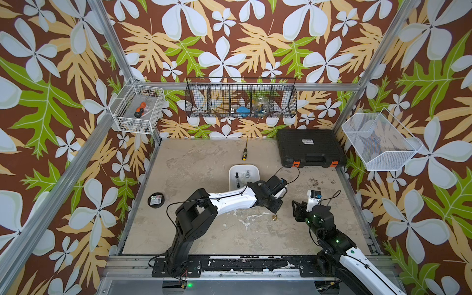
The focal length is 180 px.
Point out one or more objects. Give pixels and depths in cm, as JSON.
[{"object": "black base rail", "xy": [304, 268], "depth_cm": 75.3}, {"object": "white mesh basket", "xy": [382, 141], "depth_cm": 82.7}, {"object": "round black tape measure", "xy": [155, 199], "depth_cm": 93.2}, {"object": "white wire basket", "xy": [123, 108], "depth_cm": 83.5}, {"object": "black wire basket", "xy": [267, 98], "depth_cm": 99.2}, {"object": "black tool case", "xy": [302, 148], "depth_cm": 111.1}]
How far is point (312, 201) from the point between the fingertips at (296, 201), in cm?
11.2
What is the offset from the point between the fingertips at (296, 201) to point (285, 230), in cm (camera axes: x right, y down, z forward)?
-5.1, 14.1, 1.3
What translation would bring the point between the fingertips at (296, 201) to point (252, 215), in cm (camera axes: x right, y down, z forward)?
-20.0, 8.2, 6.2
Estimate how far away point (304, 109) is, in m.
1.090
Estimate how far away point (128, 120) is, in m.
0.771
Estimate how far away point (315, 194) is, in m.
0.722
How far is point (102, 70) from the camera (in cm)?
74.2
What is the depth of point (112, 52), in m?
0.808
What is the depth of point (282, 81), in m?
0.945
